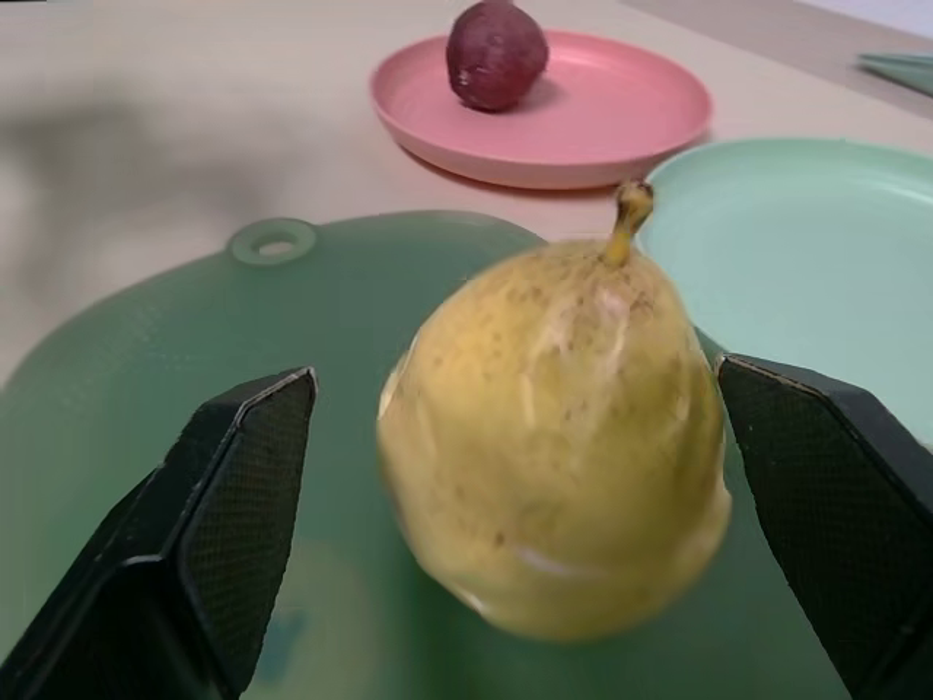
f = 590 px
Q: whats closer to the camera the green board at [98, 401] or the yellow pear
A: The yellow pear.
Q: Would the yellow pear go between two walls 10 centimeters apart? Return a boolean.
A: True
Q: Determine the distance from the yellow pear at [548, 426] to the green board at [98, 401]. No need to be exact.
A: Around 16 centimeters.
